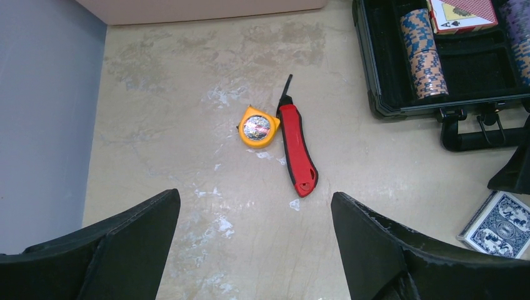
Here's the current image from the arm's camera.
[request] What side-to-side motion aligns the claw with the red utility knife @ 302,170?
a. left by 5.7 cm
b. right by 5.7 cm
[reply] b. right by 5.7 cm
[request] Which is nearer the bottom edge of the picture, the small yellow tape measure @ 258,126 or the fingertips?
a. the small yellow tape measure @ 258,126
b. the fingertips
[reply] b. the fingertips
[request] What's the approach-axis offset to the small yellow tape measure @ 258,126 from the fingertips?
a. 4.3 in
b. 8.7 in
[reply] b. 8.7 in
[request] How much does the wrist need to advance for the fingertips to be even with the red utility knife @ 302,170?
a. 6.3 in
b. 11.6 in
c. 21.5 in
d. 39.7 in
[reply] a. 6.3 in
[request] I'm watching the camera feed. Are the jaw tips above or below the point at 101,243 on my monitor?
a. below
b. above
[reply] b. above
